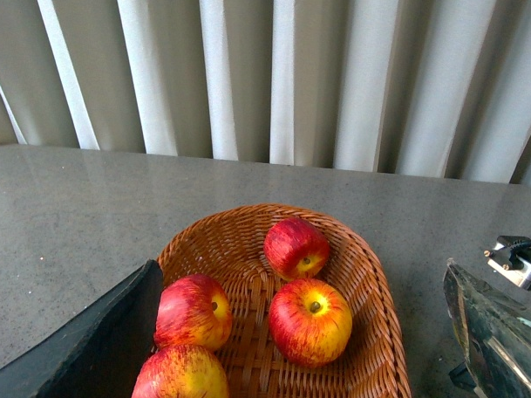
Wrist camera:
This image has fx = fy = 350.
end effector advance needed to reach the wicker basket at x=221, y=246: 26.5 cm
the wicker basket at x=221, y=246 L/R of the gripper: left
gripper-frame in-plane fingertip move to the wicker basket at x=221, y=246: left 6.6 cm and down 19.5 cm
